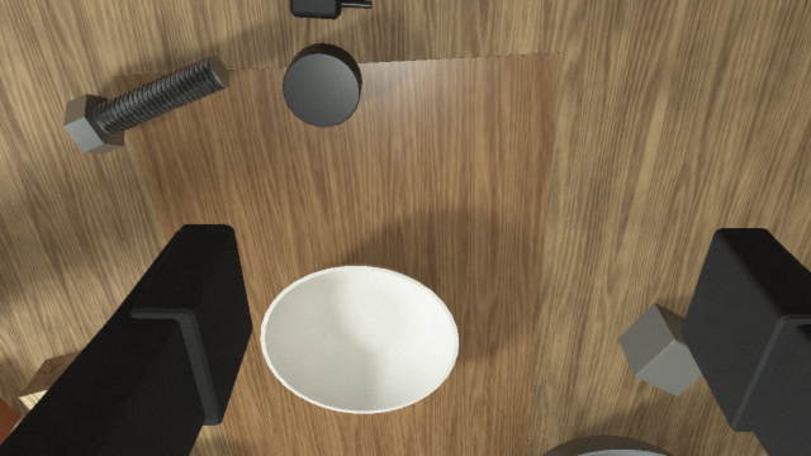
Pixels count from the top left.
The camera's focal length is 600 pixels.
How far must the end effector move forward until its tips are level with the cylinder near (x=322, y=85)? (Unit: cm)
approx. 24.5 cm
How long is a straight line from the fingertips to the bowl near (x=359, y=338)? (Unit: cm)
approx. 36.9 cm
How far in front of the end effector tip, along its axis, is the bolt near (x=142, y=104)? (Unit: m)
approx. 0.239 m
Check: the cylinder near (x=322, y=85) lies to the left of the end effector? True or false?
true
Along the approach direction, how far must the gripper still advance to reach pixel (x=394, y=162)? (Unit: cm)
approx. 26.5 cm
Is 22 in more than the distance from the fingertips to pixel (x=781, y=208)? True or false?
true
